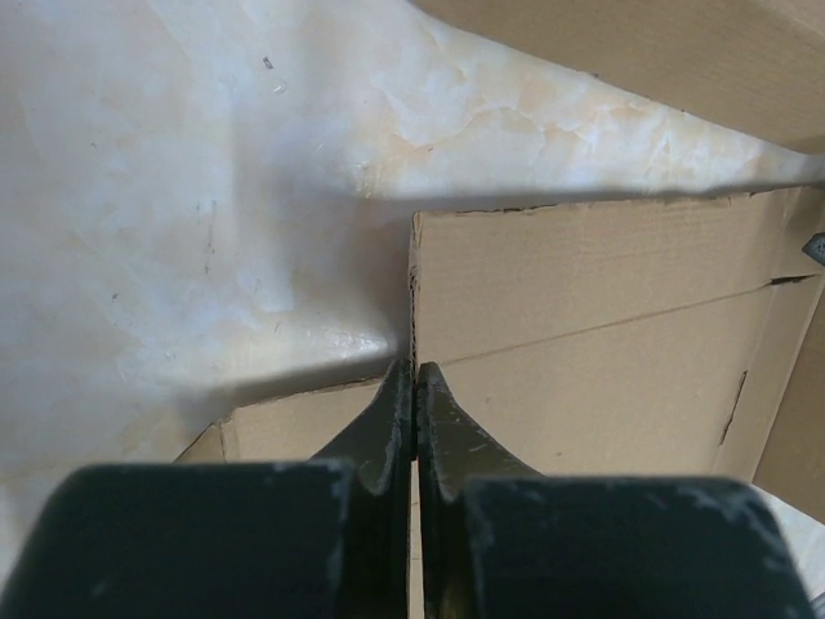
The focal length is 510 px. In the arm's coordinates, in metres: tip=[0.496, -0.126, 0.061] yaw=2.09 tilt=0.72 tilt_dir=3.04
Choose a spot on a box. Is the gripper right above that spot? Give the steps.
Box: at (737, 63)
Spot straight below the gripper: (371, 332)
Gap right in the picture ~ 0.122 m
Gap up in the picture ~ 0.092 m
Picture right, in the arm's axes = (cos(yaw), sin(yaw)) = (cos(2.09), sin(2.09)) = (-0.496, 0.868)
Picture up, in the arm's axes = (-sin(yaw), cos(yaw)) = (-0.868, -0.496)
Move = gap right * picture right + gap up * picture up = 0.122 * (-0.496, 0.868) + 0.092 * (-0.868, -0.496) = (-0.140, 0.060) m
Target = tip + move = (0.496, -0.126) + (-0.140, 0.060) = (0.356, -0.066) m
Distance to move = sqrt((-0.140)**2 + 0.060**2) = 0.152 m
Lined up (within 0.02 m)? 0.152 >= 0.02, so no
